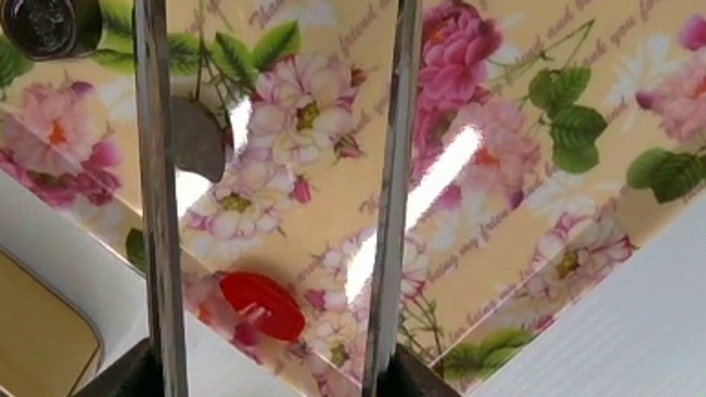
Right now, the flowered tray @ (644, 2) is 6.2 inches from the gripper tips.
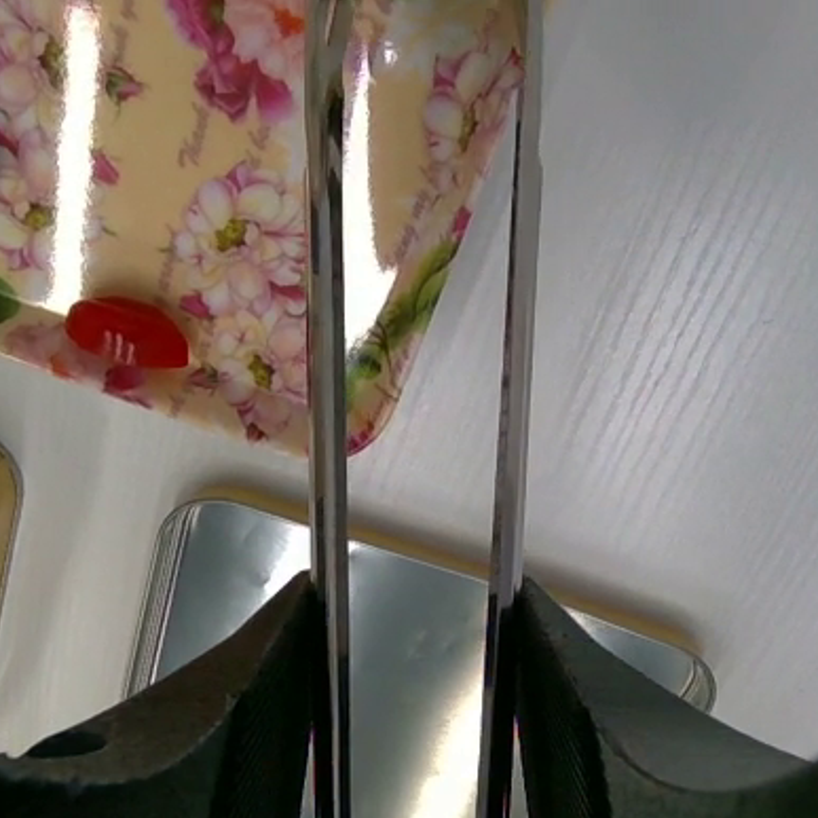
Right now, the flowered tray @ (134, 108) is 5.5 inches from the gripper tips.
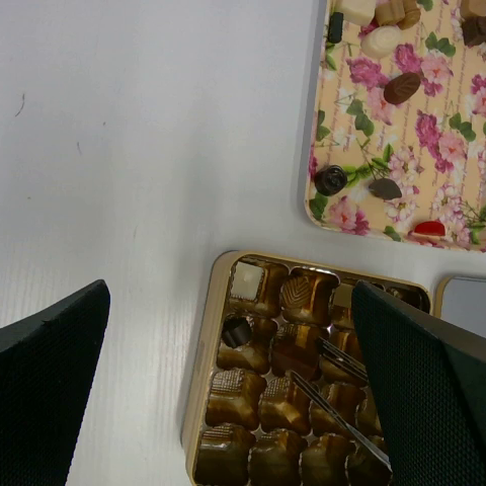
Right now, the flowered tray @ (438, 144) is 13.5 inches from the gripper tips.
